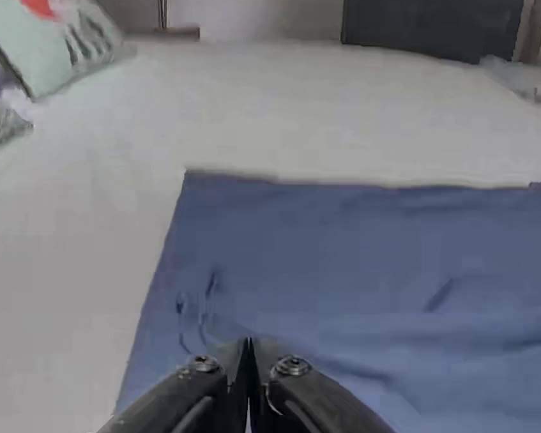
(1) From this vantage point, how far off is the spot at column 69, row 382?
A) 21.7 cm B) 35.5 cm
Solution: A
(2) So how far is the spot at column 525, row 320 from the spot at column 411, row 48?
A) 58.6 cm B) 162.0 cm C) 269.2 cm D) 97.4 cm
Solution: C
(3) Is the spot at column 411, row 48 set back farther from the camera than the spot at column 525, row 320?
A) No B) Yes
Solution: B
(4) From this vantage point, how far off is the spot at column 46, row 211?
A) 92.9 cm B) 58.2 cm C) 22.9 cm D) 36.5 cm
Solution: D
(5) Find the depth of the spot at column 503, row 197.
A) 17.0 cm B) 26.5 cm C) 41.4 cm
Solution: C
(6) Which of the spot at column 436, row 71 and the spot at column 506, row 38 is the camera farther from?
A) the spot at column 506, row 38 B) the spot at column 436, row 71
Solution: A
